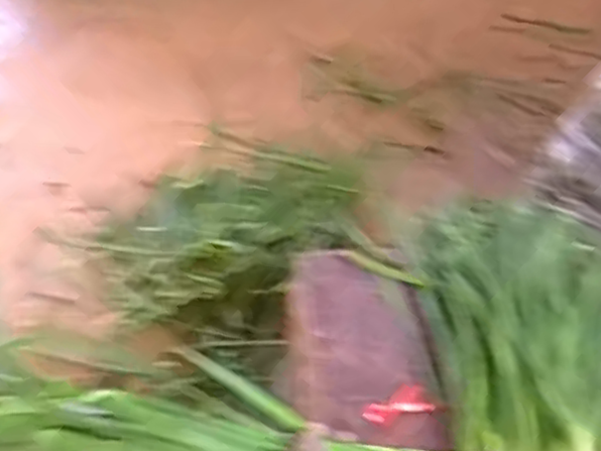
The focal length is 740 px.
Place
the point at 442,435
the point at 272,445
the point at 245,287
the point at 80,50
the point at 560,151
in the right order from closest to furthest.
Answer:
the point at 272,445 < the point at 442,435 < the point at 560,151 < the point at 245,287 < the point at 80,50

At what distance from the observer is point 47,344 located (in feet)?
3.806

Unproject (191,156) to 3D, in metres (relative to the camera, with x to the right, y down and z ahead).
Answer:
(-0.209, -0.130, 1.408)

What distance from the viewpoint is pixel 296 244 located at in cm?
119.7

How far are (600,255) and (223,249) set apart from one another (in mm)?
578

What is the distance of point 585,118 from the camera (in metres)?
1.043

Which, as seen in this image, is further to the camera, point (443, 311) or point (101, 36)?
point (101, 36)

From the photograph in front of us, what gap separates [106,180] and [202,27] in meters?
0.550

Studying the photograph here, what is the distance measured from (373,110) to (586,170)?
0.521 m

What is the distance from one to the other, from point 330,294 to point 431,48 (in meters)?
0.937

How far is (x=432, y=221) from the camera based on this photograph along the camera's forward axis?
3.086ft

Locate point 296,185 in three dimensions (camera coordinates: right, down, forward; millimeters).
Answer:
(-7, -73, 1352)

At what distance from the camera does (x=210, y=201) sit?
50.10 inches

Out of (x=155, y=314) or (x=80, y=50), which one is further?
(x=80, y=50)

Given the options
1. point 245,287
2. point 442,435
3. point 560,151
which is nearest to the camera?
point 442,435

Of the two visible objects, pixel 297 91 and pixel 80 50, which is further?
pixel 80 50

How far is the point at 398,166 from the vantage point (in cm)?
146.6

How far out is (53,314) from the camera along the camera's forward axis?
118.8cm

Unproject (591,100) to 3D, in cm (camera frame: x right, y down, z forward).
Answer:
(38.5, -16.5, 103.0)

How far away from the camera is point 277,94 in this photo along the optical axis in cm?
152.1

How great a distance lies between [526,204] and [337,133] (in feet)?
1.514

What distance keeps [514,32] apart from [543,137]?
0.329 meters

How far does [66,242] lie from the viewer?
1.255 m
